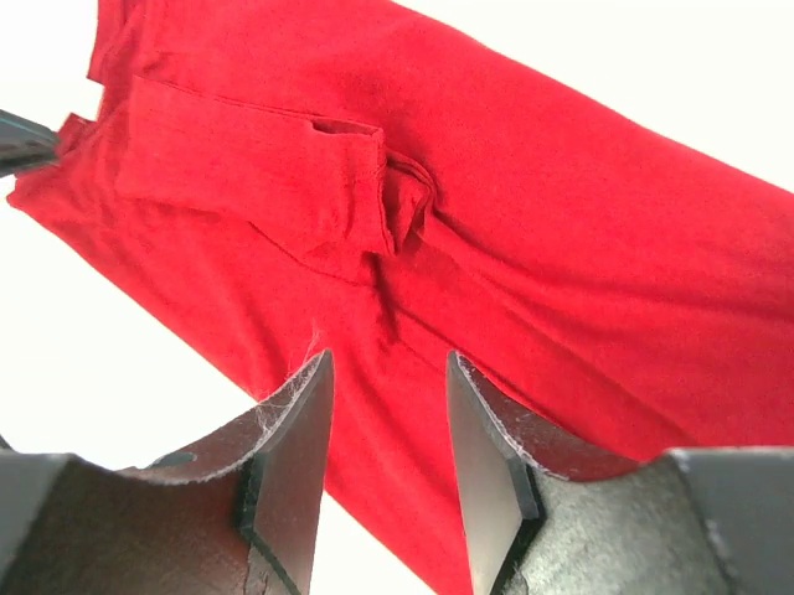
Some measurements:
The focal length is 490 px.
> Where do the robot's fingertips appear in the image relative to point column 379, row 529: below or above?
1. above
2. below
1.
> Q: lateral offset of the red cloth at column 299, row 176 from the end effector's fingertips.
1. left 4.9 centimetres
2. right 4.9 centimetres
1.
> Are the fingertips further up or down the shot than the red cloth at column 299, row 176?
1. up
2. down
2.
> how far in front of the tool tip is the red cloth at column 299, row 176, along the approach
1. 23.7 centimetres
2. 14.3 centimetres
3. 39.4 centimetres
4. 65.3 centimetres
2.
